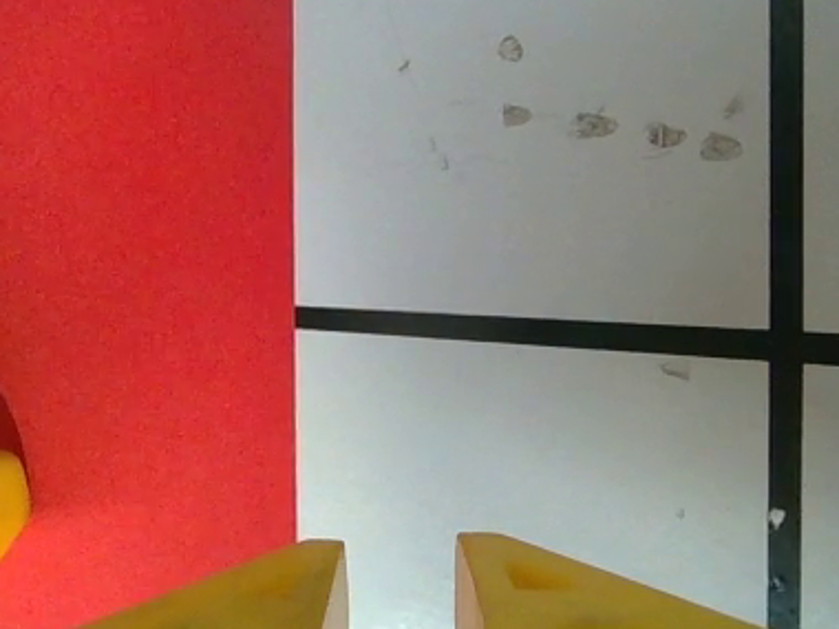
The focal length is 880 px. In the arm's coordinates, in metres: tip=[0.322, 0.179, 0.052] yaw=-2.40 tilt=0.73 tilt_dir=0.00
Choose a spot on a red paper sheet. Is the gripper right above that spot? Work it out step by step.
Red paper sheet: at (102, 120)
Where the gripper would land: (553, 496)
Error right in the picture: about -0.091 m
Error up in the picture: about 0.064 m
Picture right, in the arm's axes = (cos(yaw), sin(yaw)) = (cos(-2.40), sin(-2.40)) = (-0.737, -0.675)
Picture up, in the arm's axes = (-sin(yaw), cos(yaw)) = (0.675, -0.737)
Move = error right * picture right + error up * picture up = -0.091 * (-0.737, -0.675) + 0.064 * (0.675, -0.737) = (0.110, 0.014) m
Target = tip + move = (0.322, 0.179) + (0.110, 0.014) = (0.432, 0.193) m
Length of the move = sqrt(0.110^2 + 0.014^2) = 0.111 m
Lined up (within 0.02 m)? 0.111 >= 0.02, so no
